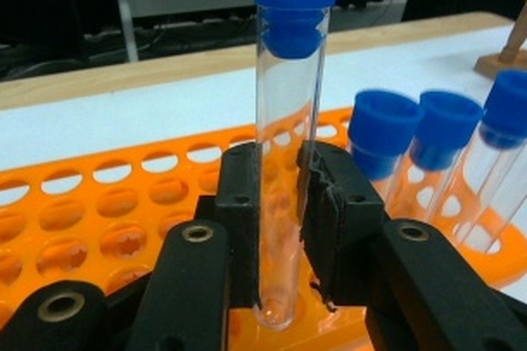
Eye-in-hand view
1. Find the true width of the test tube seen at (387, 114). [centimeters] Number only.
1.4
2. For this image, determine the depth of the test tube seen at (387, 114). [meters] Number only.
0.088
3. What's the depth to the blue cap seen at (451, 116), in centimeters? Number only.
9.6
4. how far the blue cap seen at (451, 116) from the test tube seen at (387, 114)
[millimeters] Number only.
21
